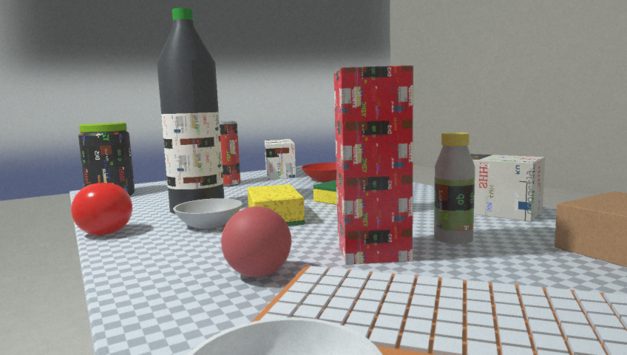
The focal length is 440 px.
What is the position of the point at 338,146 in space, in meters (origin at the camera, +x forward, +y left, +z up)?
(0.467, -0.026, 0.033)

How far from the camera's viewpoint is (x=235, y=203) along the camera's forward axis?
636 mm

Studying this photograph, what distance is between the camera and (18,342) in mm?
1548

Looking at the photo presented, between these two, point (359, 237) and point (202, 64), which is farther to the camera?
point (202, 64)

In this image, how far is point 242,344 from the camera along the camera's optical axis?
0.253 m

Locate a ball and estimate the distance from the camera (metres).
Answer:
(256, 241), 0.386 metres

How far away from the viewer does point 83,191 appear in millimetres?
558

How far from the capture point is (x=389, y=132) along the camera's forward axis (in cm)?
42.3

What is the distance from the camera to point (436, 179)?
501mm

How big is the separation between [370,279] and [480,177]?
31.9cm

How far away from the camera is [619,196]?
19.20 inches

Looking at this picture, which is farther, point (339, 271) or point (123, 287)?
point (123, 287)

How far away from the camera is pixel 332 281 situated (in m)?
0.359

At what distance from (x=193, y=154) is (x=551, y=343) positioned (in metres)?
0.535

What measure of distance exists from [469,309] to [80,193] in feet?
1.593

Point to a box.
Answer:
[280,159]

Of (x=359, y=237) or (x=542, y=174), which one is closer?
(x=359, y=237)

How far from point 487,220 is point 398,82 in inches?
10.86

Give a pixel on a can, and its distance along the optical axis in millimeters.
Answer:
(230,153), 899 millimeters

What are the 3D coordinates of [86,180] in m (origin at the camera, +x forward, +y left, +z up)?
(0.808, 0.419, -0.006)

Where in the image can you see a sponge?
[279,202]
